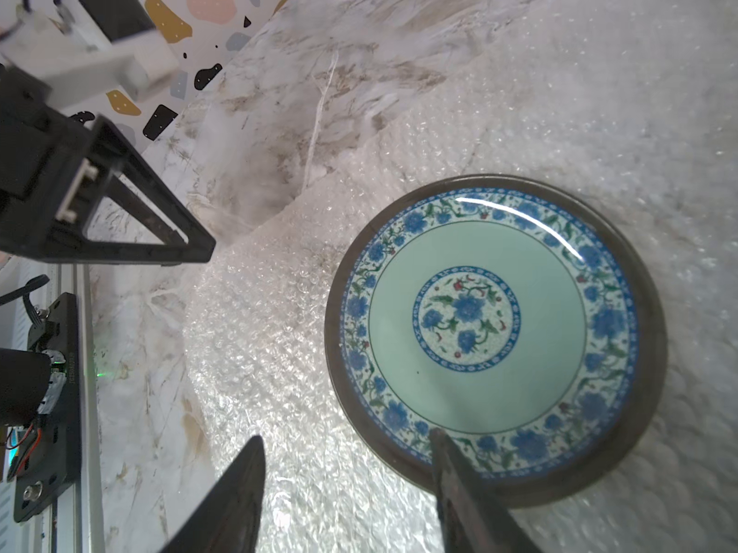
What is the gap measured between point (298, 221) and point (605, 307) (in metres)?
0.198

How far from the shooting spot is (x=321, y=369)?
0.197 meters

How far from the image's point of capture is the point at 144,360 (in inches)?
10.30

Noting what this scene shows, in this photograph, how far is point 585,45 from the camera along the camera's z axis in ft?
0.671

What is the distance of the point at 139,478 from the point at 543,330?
288mm

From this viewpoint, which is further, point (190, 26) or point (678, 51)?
point (190, 26)

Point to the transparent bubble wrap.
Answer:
[271,335]

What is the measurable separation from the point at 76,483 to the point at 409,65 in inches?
16.75

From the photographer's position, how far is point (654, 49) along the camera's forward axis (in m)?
0.187

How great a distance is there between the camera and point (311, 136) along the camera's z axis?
27.5cm

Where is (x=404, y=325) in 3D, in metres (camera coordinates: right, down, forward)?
(0.020, 0.027, 0.184)

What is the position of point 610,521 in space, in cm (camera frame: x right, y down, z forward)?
(9.5, 9.1, 13.0)

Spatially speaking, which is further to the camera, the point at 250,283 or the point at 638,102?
the point at 250,283

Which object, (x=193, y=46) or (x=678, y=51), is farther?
(x=193, y=46)

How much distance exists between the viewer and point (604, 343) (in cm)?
14.3

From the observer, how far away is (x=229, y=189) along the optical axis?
11.63 inches

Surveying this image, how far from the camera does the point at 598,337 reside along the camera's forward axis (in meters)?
0.145

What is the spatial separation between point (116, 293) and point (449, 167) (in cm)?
34.6
